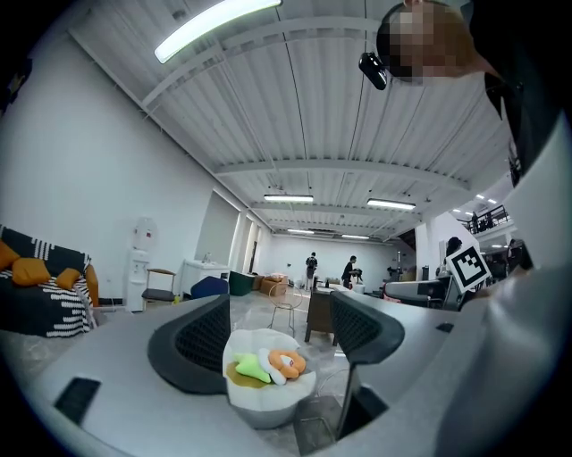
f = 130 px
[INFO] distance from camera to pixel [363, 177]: 2.32 meters
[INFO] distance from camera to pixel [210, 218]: 2.95 meters
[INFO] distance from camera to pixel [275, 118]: 1.51 meters
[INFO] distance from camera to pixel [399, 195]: 2.52 meters
